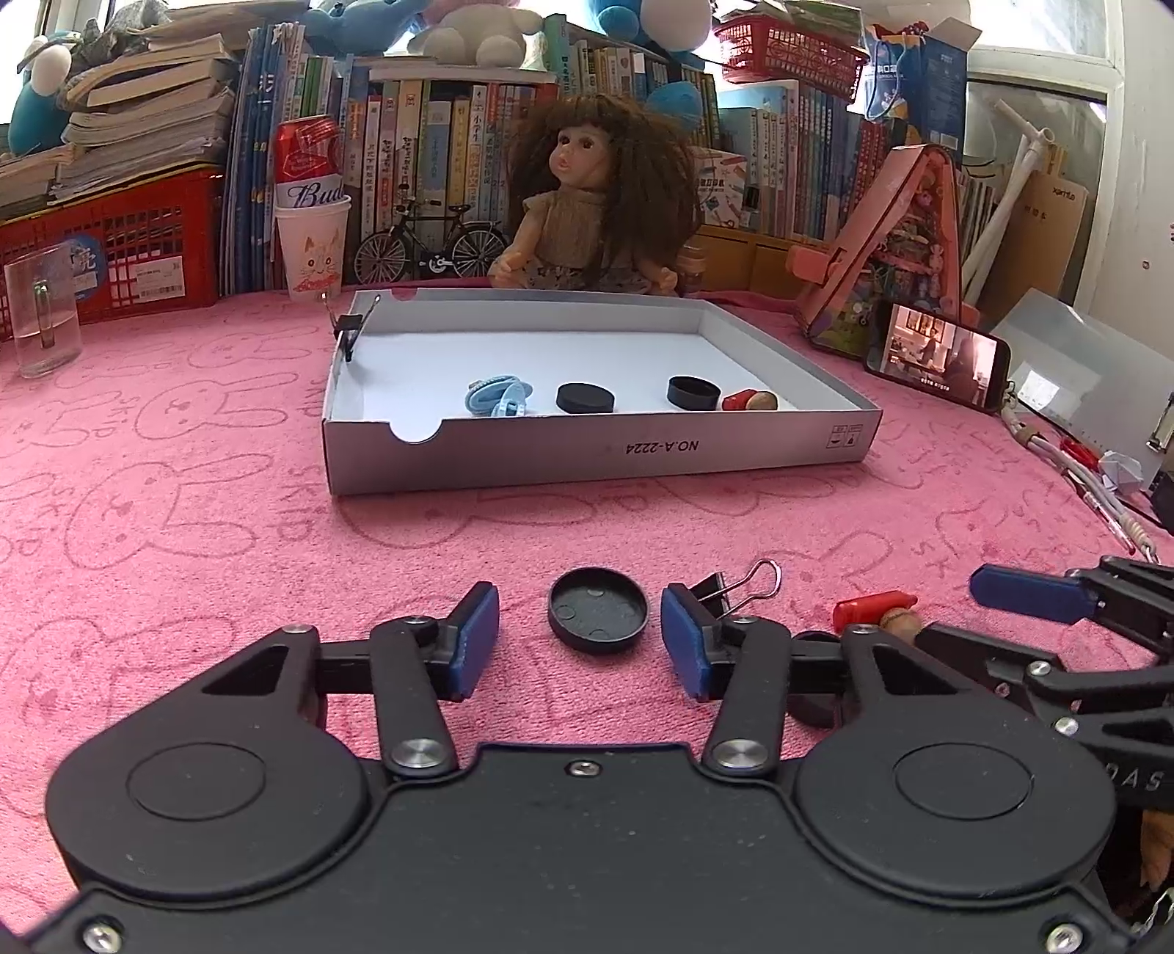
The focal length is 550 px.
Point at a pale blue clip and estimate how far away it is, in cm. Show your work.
Position in the image: (500, 396)
Edges: (464, 396), (530, 396)
Span in pixels = 530 - 464 = 66 px
Real span ≈ 3.4 cm
Depth = focal length × real span / span in pixels = 550 × 3.4 / 66 = 28.3 cm
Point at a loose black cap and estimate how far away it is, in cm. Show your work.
Position in the image: (599, 610)
Edges: (547, 610), (648, 610)
Span in pixels = 648 - 547 = 101 px
Real span ≈ 3.3 cm
Depth = focal length × real span / span in pixels = 550 × 3.3 / 101 = 18.0 cm
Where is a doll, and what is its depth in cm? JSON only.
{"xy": [595, 213], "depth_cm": 49.2}
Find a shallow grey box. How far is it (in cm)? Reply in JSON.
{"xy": [602, 455], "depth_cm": 24.2}
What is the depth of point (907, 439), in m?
0.355
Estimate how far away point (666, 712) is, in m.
0.149
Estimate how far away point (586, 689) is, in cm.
15.3
